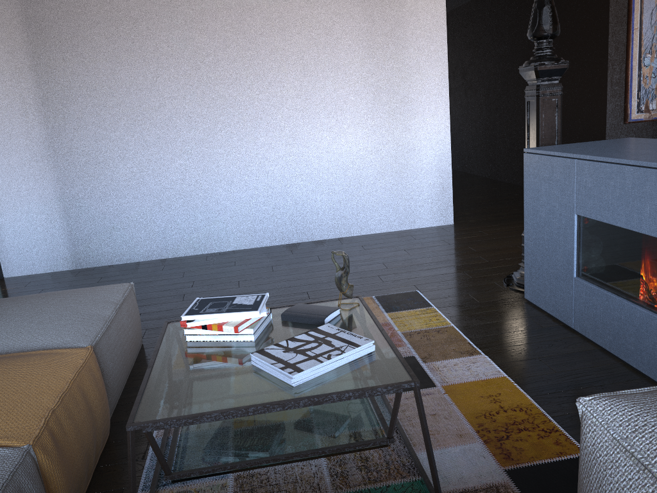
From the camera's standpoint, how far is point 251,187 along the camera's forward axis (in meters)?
4.92

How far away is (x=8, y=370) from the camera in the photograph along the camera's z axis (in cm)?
184

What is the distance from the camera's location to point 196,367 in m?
1.72

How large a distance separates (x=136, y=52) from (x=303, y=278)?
7.55ft

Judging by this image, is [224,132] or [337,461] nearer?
[337,461]

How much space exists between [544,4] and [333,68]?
2.10 m

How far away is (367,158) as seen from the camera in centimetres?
502

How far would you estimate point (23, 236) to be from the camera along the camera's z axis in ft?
15.5

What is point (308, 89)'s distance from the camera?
4809 millimetres

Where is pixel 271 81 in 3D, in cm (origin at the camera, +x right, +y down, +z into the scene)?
(-48, -140, 475)

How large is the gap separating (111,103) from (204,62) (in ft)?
2.68

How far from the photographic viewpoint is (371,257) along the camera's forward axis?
14.3 ft

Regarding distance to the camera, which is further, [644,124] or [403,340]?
[644,124]

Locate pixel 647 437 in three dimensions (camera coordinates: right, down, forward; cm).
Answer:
(45, 26, 80)

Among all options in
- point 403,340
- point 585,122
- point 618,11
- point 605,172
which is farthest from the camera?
point 585,122

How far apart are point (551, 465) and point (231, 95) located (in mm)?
3858

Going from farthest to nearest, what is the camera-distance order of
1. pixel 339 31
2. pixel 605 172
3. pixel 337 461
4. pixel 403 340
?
pixel 339 31 → pixel 403 340 → pixel 605 172 → pixel 337 461

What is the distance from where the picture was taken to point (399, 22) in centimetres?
480

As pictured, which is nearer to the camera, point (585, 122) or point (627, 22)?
point (627, 22)

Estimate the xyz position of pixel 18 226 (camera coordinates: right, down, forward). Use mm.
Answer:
(-2566, -198, 4705)

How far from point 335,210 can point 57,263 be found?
242 cm

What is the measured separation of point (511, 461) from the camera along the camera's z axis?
178cm

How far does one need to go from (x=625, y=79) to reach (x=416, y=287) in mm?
3251
